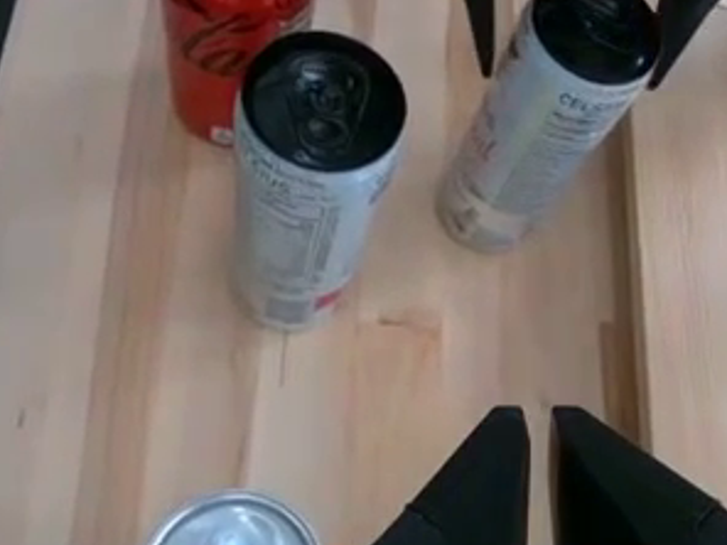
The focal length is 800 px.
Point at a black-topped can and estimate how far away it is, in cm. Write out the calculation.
Pixel: (320, 99)
Opposite edges: (236, 167), (379, 195)
Span in the image = sqrt((379 - 236)**2 + (195 - 167)**2) = 146 px
Actual span ~ 4.8 cm
Depth = focal length * actual span / span in the image = 800 * 4.8 / 146 = 26.3 cm
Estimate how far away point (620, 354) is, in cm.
43.5
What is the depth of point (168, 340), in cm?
37.2
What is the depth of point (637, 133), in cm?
43.7
